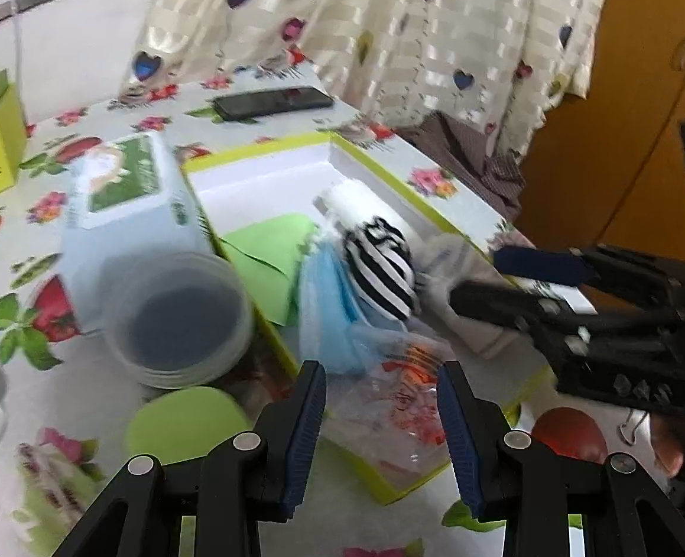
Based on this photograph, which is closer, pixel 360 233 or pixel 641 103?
pixel 360 233

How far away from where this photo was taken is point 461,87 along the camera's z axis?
2.317 feet

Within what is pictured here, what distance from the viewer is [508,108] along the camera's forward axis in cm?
76.7

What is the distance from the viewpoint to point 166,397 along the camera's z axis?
11.9cm

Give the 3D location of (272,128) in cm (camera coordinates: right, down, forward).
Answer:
(-8.8, -18.1, 40.9)

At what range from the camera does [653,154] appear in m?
0.591

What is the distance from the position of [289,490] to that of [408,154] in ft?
1.279

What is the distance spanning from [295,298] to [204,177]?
151mm

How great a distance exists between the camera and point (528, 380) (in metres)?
0.205

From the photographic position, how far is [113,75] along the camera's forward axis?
0.408 meters

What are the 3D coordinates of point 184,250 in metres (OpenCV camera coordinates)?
(-0.079, -0.014, 0.169)

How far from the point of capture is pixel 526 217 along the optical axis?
0.970 meters

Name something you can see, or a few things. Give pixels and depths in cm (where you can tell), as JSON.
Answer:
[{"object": "green cloth", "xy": [268, 255], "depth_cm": 23.0}, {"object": "phone", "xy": [274, 103], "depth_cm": 44.6}, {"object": "shallow lime-rimmed white box", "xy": [262, 178], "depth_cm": 32.0}, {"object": "rolled black-and-white striped sock", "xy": [383, 267], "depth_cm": 19.4}, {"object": "tissue box", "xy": [132, 196], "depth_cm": 18.7}, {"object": "clear round tub", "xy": [179, 320]}]

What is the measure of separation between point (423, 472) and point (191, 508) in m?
0.123

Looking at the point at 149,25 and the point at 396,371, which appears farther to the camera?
the point at 149,25

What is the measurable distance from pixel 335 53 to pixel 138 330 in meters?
0.617

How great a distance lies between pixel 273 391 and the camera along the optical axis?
0.191 meters

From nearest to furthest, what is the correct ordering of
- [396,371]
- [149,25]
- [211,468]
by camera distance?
[211,468], [396,371], [149,25]
